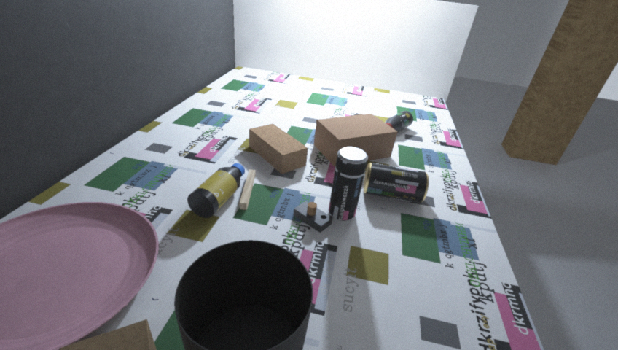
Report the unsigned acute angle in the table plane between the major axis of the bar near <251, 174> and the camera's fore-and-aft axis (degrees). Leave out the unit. 3
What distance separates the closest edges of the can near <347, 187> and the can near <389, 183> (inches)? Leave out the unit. 1.7
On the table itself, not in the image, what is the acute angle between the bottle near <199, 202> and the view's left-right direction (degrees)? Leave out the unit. 70
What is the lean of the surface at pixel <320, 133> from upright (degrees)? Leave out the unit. 0
